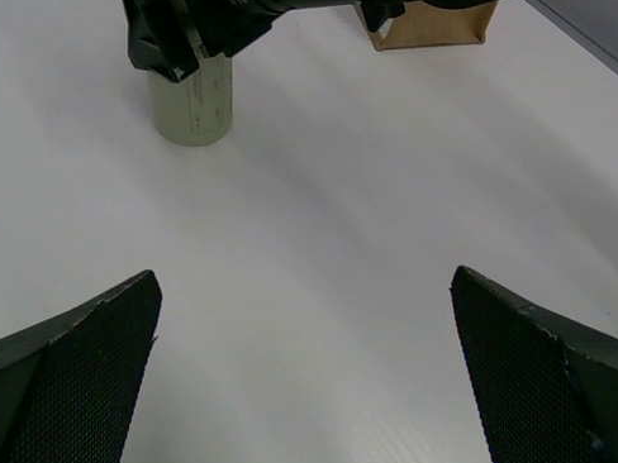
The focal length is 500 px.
depth of pixel <345, 258>
(in metres)
Answer: Approx. 0.384 metres
What depth does the camera see pixel <25, 74> at, in metres?
Answer: Approx. 0.439 metres
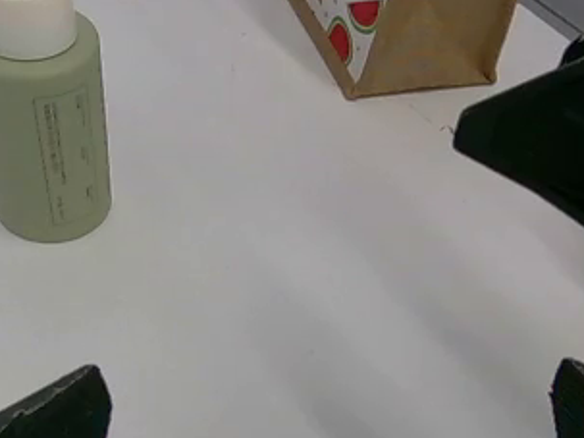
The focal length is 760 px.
depth of pixel <288, 269>
(in metres)
Answer: Approx. 0.461 metres
What depth does the camera see pixel <16, 163> at, in metres?
Answer: Approx. 0.395 metres
